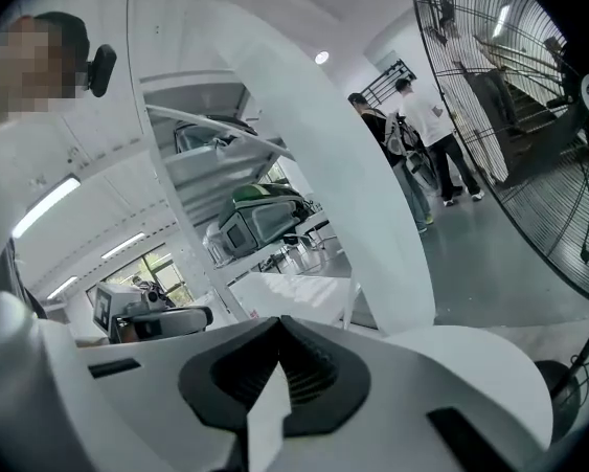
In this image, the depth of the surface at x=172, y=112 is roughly 38 cm.
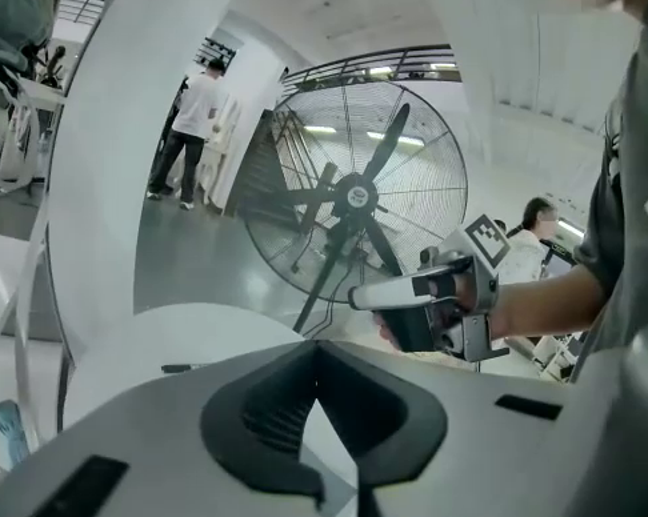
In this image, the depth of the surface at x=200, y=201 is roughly 232 cm.
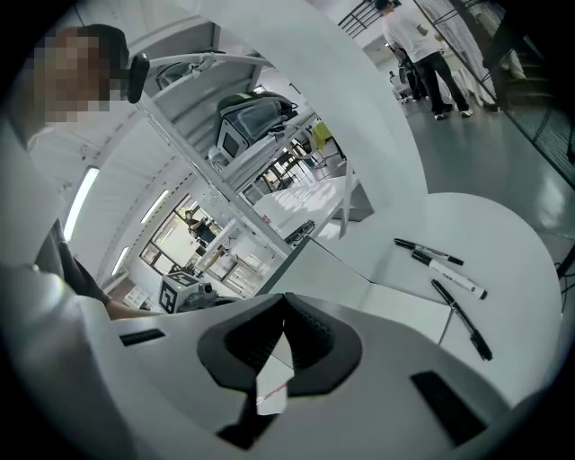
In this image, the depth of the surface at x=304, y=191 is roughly 108 cm.
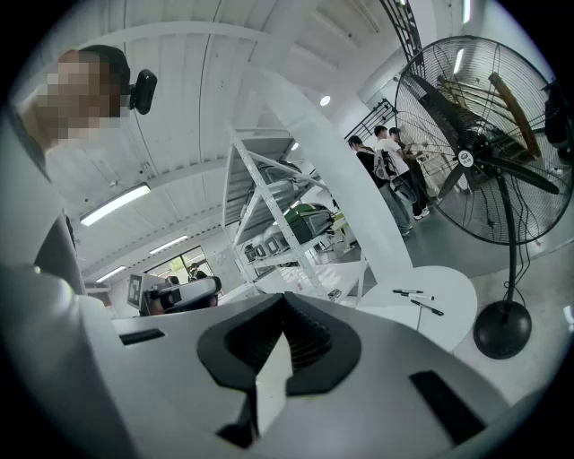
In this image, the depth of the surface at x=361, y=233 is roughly 85 cm.
